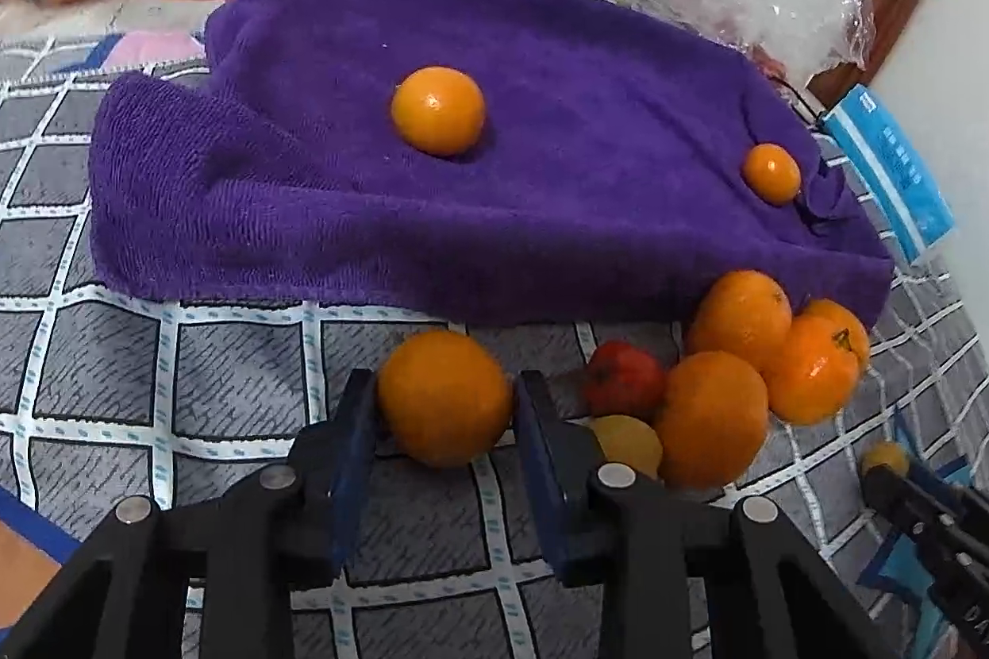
[request] will need to grip the orange @ (442, 388), how wide is it
Give it in meters. Leave out the unit.
[reply] 0.029
[request] Which is the more faraway one, the orange @ (442, 388) or the purple towel @ (601, 198)?
[reply] purple towel
[request] The red fruit @ (622, 381) and the orange @ (442, 388): distance in meters? Leave out the unit.
[reply] 0.053
